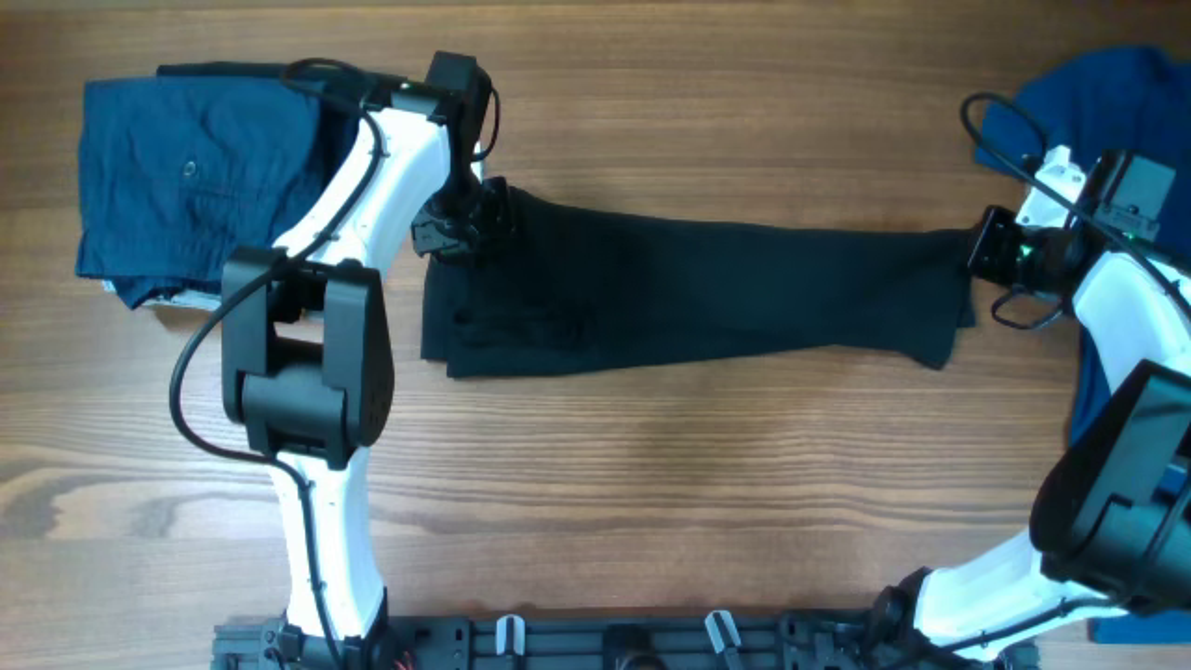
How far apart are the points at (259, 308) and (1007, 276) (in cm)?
65.4
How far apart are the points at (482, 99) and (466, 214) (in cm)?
10.6
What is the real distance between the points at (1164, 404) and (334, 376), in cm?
46.9
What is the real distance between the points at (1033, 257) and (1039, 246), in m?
0.016
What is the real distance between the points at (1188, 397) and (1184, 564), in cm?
9.1
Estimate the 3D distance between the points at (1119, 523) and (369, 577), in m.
0.522
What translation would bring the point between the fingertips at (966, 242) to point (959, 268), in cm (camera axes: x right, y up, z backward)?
-4.3, -3.4, 8.1
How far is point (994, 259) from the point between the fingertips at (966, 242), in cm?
10.3
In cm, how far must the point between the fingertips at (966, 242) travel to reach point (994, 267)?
10.3
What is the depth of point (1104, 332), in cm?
58.7
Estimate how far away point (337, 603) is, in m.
0.646
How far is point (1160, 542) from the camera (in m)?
0.460
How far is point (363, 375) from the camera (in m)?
0.520
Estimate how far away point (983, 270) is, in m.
0.805
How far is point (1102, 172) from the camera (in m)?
0.706
